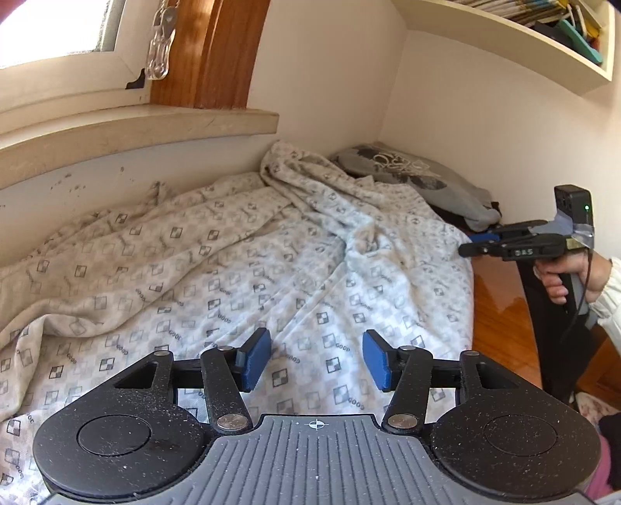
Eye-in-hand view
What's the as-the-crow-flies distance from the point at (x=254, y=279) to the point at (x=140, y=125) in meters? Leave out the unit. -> 0.165
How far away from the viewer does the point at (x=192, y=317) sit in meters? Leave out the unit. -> 0.156
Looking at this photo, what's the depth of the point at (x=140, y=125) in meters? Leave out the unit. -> 0.187
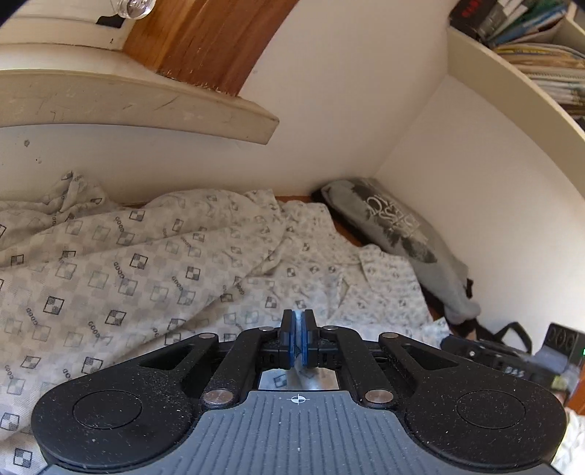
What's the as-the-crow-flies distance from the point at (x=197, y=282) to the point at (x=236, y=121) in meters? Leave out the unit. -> 0.117
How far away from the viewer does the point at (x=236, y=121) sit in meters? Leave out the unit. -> 0.178
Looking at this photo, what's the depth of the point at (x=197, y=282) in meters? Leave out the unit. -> 0.154
